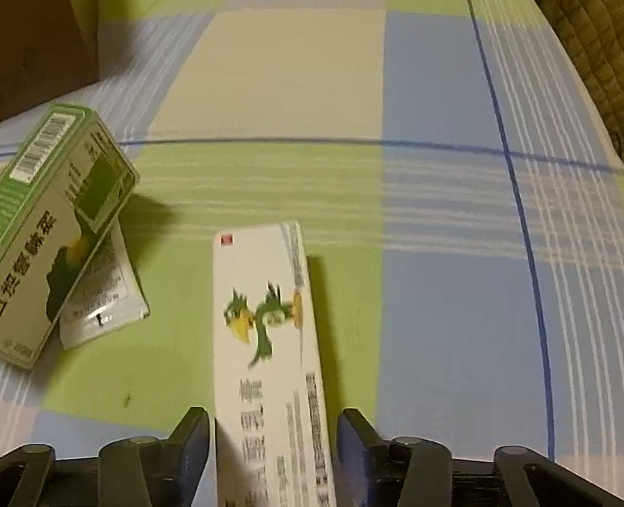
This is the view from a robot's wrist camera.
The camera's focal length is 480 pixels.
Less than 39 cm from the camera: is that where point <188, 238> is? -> yes
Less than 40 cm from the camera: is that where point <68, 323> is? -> yes
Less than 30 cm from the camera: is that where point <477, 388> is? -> yes
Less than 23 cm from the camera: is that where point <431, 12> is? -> no
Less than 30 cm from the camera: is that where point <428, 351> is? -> yes
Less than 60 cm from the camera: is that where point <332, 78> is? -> yes
